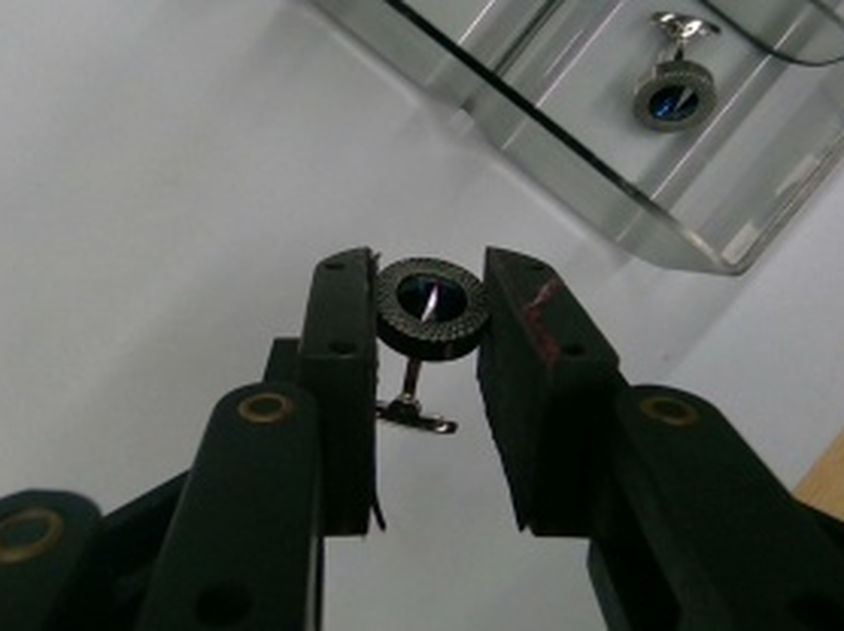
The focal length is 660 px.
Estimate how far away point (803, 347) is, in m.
0.17
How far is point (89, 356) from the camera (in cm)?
17.3
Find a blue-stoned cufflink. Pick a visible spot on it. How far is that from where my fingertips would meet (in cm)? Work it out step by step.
Where the fingertips would meet: pixel (420, 311), depth ≈ 11.4 cm
Blue-stoned cufflink: pixel (675, 101), depth ≈ 15.2 cm
Ahead = object depth - fingertip depth = 15.2 - 11.4 = 3.8 cm
Right of the fingertips ≈ 6.2 cm
Down from the fingertips ≈ -4.6 cm
Distance = sqrt(ahead^2 + right^2 + down^2) = sqrt(3.8^2 + 6.2^2 + (-4.6)^2) = 8.6 cm
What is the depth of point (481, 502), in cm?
17.0
